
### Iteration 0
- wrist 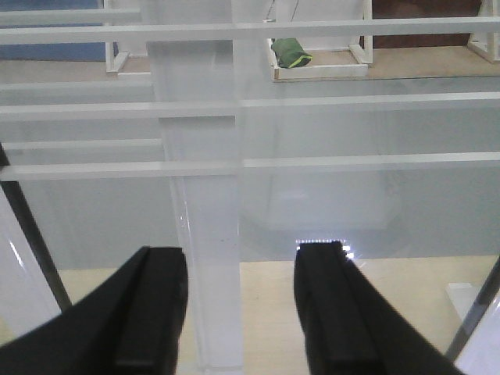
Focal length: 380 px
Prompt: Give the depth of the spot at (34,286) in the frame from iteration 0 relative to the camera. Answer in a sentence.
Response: It's about 54.7 cm away.

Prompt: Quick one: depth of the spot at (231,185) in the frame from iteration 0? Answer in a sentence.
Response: The depth is 41.9 cm.


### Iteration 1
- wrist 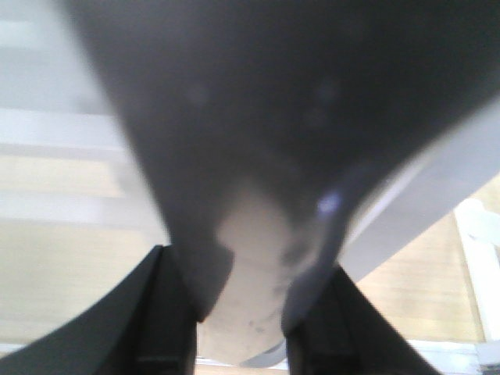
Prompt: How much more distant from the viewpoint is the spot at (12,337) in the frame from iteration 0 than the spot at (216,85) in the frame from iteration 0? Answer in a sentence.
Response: My estimate is 27.7 cm.

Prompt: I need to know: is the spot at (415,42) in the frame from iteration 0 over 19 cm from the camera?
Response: yes

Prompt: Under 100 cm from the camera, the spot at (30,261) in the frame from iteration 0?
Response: yes

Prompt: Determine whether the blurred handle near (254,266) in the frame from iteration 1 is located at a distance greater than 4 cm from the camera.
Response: yes

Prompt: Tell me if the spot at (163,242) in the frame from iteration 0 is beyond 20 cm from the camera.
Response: yes

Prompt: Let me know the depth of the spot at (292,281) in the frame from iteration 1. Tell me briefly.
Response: About 8.2 cm from the camera.

